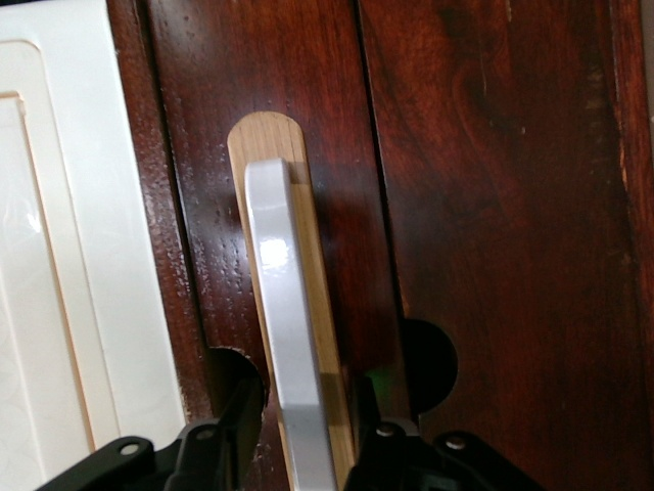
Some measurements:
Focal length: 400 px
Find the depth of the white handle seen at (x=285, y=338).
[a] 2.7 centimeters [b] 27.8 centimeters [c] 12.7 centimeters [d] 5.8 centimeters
c
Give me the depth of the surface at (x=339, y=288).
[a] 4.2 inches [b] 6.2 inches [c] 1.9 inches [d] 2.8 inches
b
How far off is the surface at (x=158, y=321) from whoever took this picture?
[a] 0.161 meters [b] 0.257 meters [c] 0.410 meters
a
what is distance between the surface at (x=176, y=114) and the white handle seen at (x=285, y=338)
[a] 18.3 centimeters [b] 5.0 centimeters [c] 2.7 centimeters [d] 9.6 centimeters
d
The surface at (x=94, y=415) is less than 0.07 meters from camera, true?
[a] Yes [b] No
b
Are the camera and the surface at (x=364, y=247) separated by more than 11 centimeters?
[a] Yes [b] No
a
